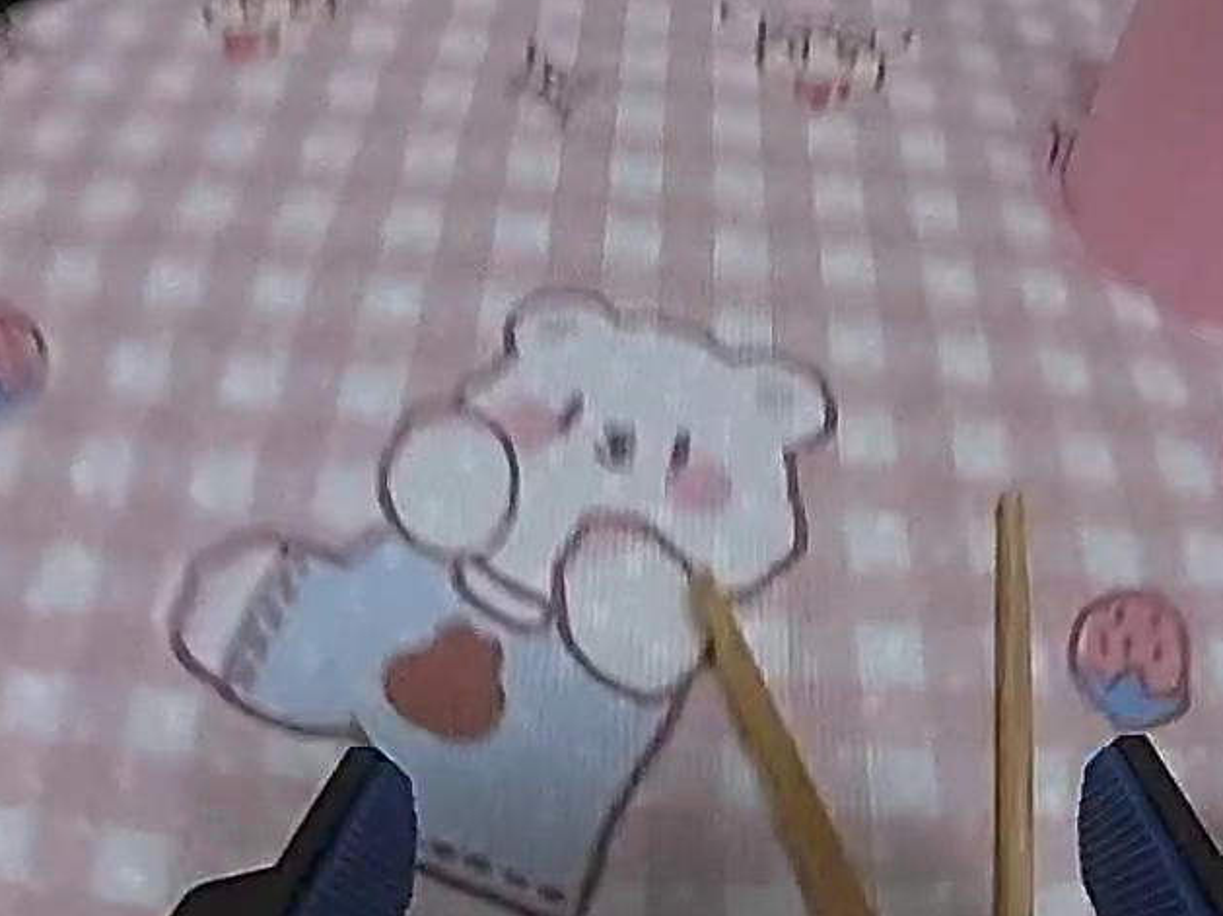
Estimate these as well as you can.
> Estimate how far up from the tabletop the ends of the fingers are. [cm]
5.5 cm
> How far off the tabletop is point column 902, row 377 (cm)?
0.0 cm
